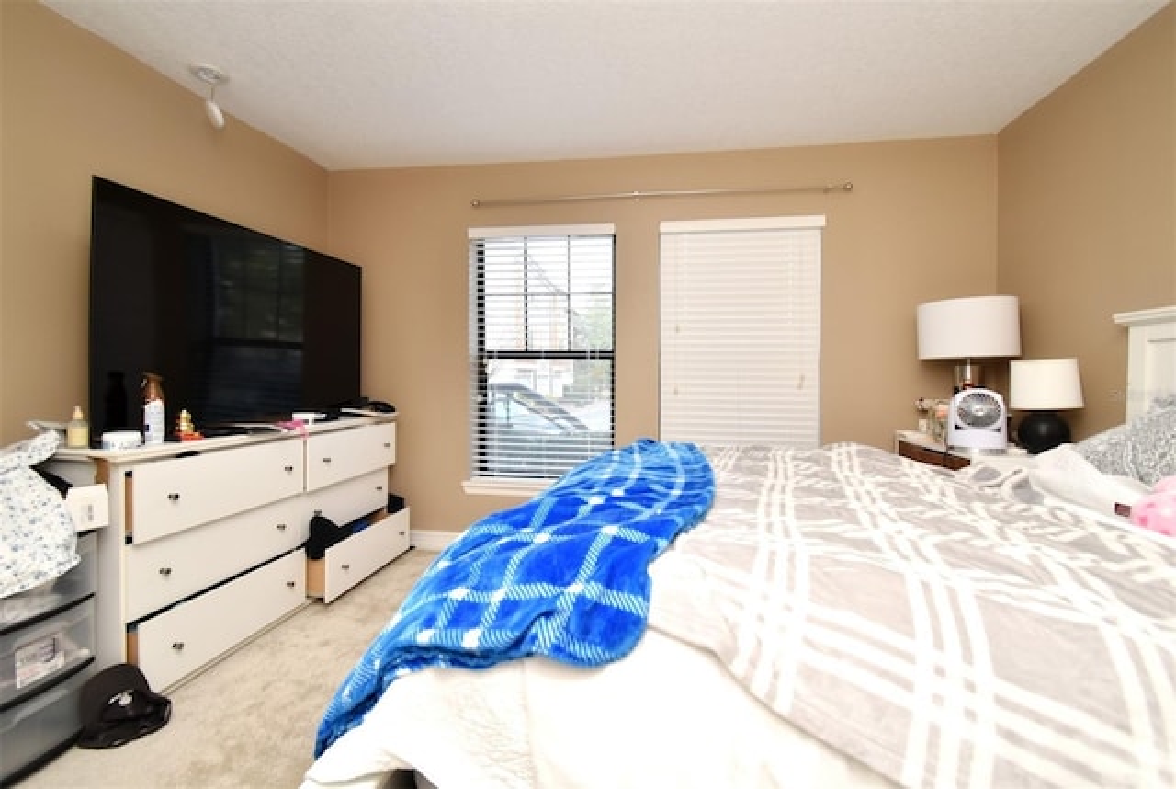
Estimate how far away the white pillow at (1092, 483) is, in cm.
139.9
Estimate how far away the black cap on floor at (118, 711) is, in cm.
152.1
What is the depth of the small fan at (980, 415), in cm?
226.2
